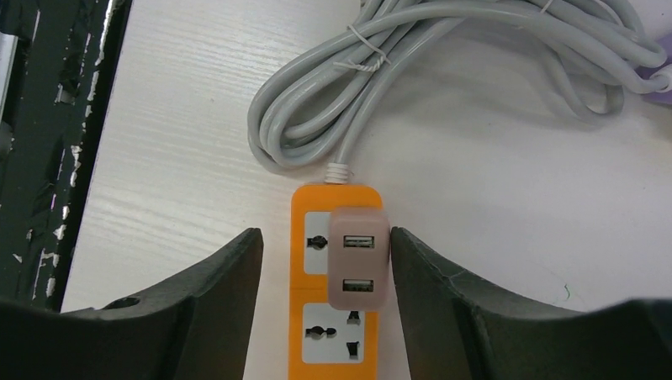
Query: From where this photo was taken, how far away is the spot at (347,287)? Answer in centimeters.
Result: Looks like 14.7 cm.
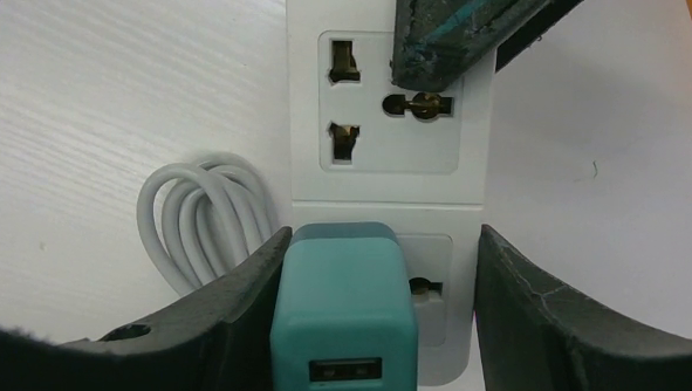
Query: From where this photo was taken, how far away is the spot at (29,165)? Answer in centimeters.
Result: Looks like 24.5 cm.
